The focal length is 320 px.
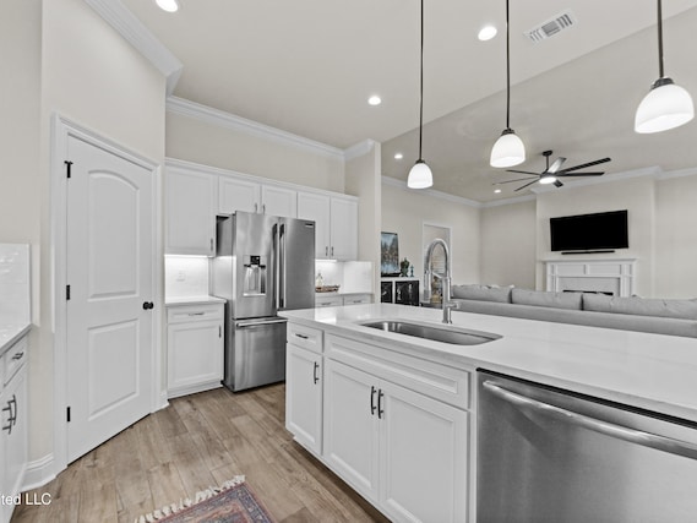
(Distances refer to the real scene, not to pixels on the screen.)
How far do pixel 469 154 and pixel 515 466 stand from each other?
5.10 metres

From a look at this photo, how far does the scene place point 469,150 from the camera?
515cm

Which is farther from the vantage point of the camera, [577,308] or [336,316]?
[577,308]

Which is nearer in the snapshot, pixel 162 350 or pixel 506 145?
pixel 506 145

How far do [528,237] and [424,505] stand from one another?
8.10 m

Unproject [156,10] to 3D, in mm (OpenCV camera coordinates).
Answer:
(-1360, -1769, 2224)

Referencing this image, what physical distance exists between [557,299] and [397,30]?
3.00m

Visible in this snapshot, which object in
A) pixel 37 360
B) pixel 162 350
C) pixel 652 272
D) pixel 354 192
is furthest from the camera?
pixel 652 272

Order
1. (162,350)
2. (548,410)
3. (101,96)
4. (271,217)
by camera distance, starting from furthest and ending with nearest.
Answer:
(271,217) > (162,350) > (101,96) > (548,410)

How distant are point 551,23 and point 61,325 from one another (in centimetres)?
384

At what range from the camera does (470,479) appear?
47.8 inches

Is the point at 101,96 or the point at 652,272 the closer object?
the point at 101,96

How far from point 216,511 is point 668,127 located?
2.83m

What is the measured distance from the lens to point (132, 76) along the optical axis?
248 cm

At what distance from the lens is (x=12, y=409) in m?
1.47

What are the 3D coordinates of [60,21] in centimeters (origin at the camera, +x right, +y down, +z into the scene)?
(-175, -146, 189)

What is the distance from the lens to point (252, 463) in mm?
2005

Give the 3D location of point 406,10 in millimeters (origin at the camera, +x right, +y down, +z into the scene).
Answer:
(394, -1745, 2267)

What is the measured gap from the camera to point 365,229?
464cm

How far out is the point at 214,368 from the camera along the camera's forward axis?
125 inches

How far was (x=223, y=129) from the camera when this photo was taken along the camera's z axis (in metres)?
3.76

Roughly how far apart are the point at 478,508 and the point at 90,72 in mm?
3206

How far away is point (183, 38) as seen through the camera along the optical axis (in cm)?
249
